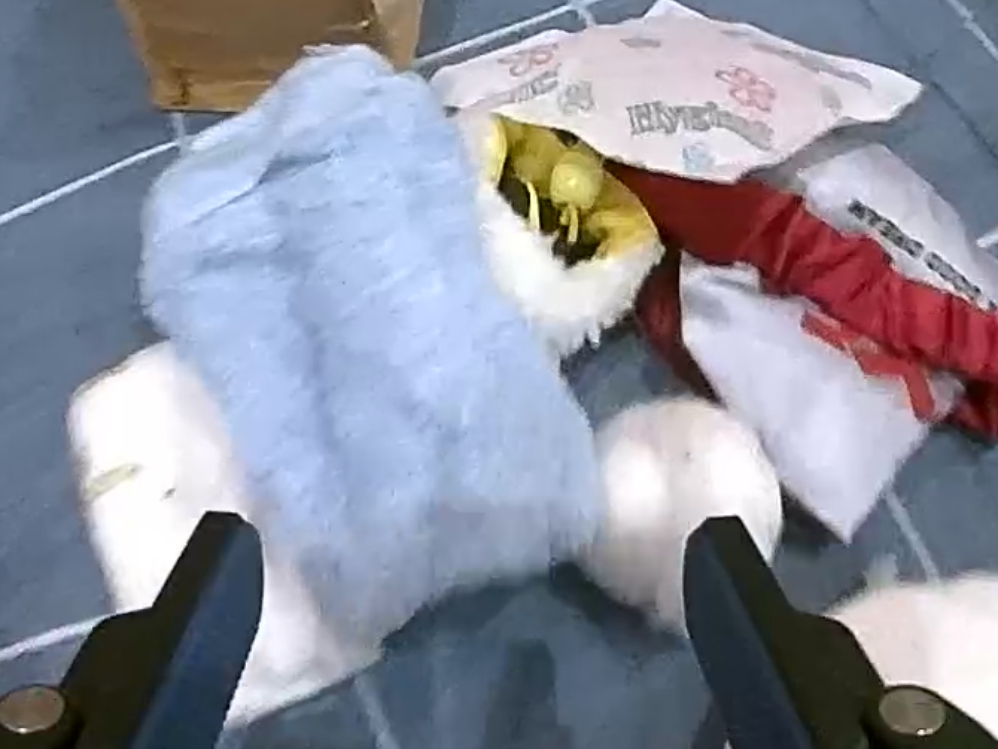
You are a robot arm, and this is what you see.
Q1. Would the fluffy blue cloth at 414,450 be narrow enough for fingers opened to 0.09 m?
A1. Yes.

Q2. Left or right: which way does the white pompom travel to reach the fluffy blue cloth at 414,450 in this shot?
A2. Left.

